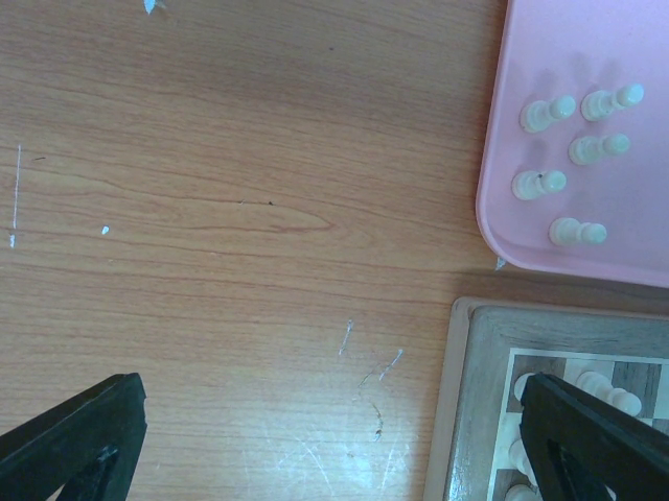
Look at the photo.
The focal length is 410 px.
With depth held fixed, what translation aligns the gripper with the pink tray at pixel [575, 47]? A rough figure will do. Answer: right 5 inches, up 3 inches
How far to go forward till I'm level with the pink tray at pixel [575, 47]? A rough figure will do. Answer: about 7 inches
